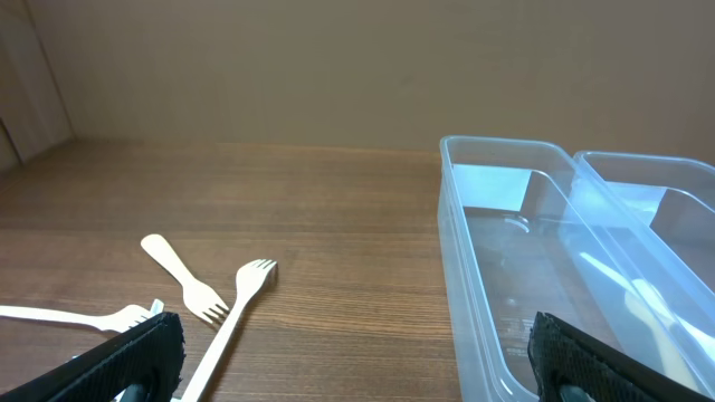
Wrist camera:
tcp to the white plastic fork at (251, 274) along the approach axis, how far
The white plastic fork at (251, 274): 19.9 cm.

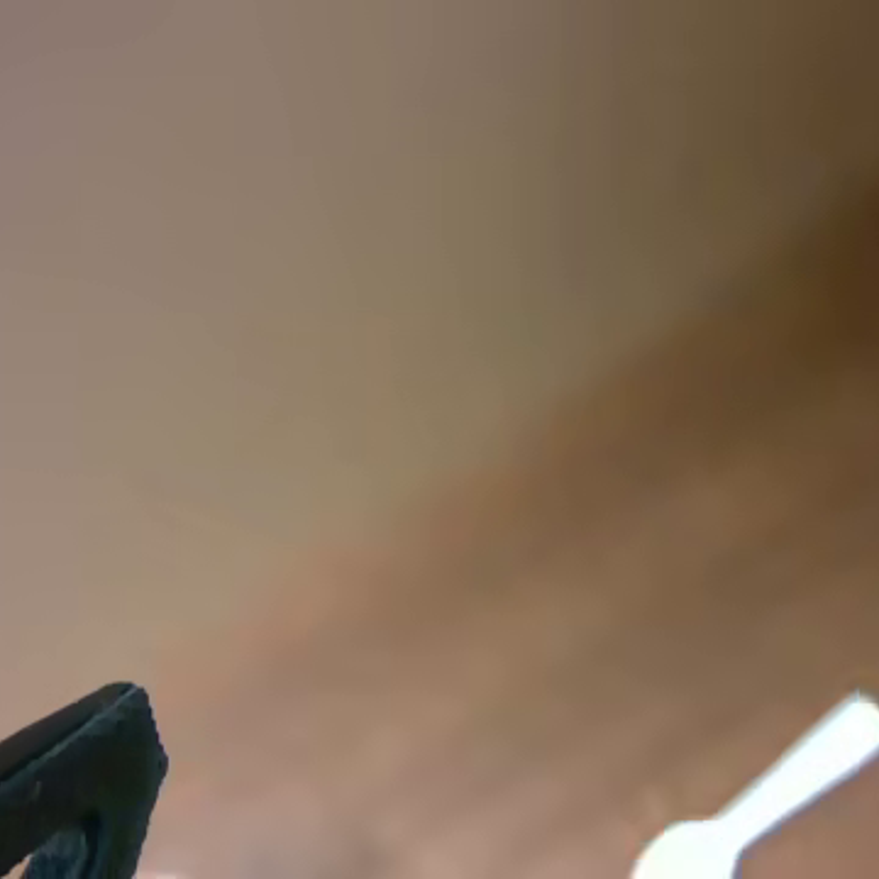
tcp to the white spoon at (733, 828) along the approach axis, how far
The white spoon at (733, 828): 22.6 cm.

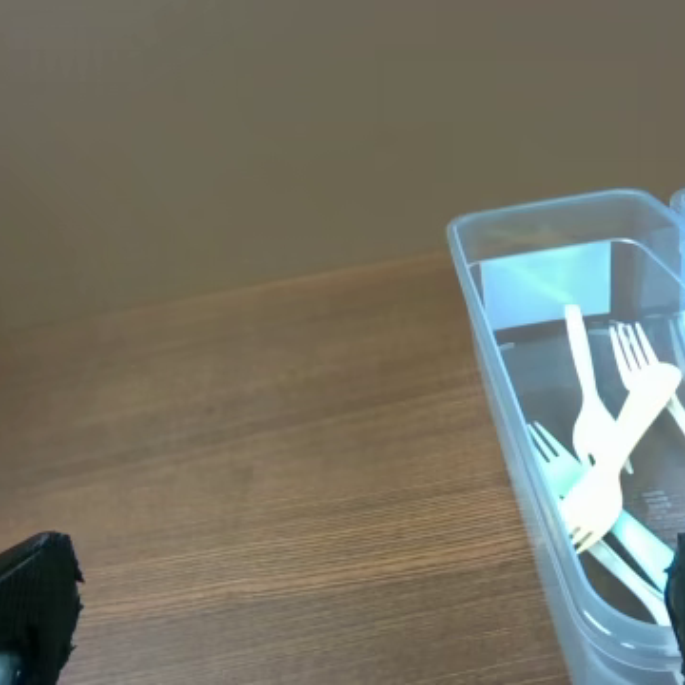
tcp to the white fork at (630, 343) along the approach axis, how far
The white fork at (630, 343): 30.2 cm.

